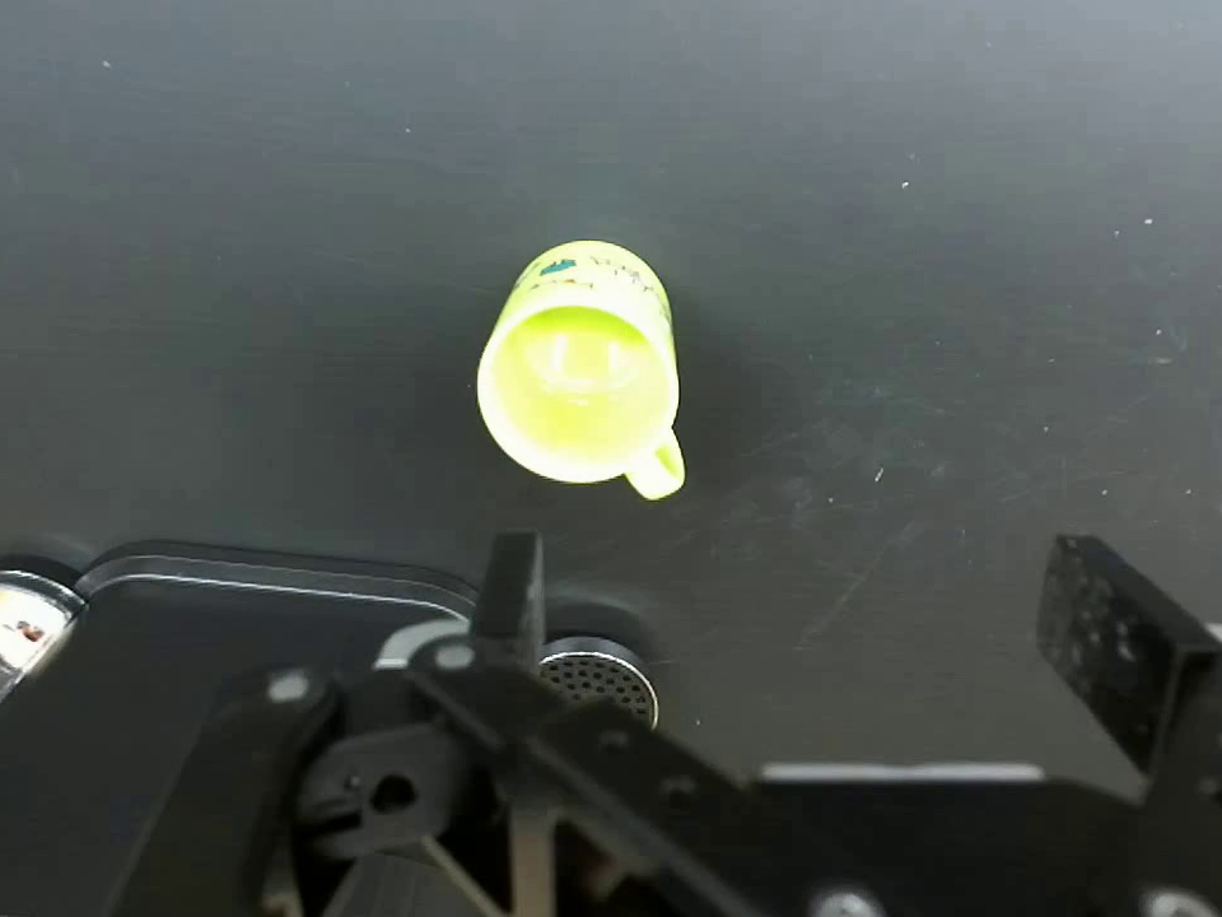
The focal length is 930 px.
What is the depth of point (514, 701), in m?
0.106
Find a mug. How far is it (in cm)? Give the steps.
Location: (579, 387)
Endpoints: (569, 242), (583, 483)
Size in pixels = sqrt((583 - 569)^2 + (483 - 242)^2) = 241 px
Physical size ≈ 11.6 cm
Distance = focal length * physical size / size in pixels = 930 * 11.6 / 241 = 44.8 cm
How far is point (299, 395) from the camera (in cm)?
50.7
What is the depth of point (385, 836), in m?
0.115
